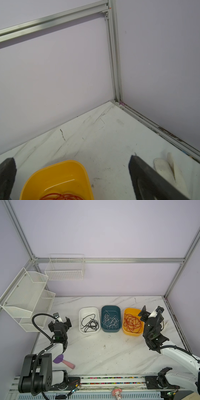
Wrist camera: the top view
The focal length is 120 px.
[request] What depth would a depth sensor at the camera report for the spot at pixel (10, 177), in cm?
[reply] around 7.9 cm
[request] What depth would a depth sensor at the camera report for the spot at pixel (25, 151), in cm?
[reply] around 42.4 cm
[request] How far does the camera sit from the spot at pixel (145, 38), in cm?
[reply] around 42.9 cm
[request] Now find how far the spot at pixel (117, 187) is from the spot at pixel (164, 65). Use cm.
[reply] around 34.8 cm
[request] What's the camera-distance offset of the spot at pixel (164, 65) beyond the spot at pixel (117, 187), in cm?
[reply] around 9.1 cm
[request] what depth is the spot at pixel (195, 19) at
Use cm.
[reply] around 31.7 cm
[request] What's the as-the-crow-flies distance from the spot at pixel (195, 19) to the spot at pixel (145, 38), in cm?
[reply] around 13.0 cm
